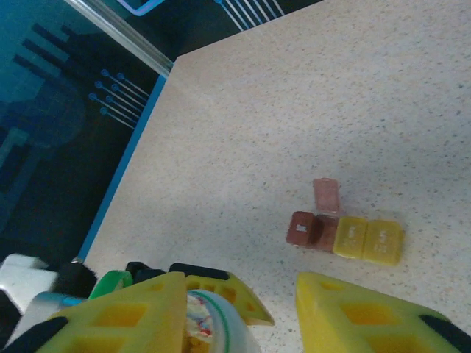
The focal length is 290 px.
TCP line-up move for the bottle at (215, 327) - 0.01 metres to the left and 0.03 metres down
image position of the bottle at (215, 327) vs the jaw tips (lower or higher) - lower
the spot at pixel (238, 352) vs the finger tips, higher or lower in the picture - lower
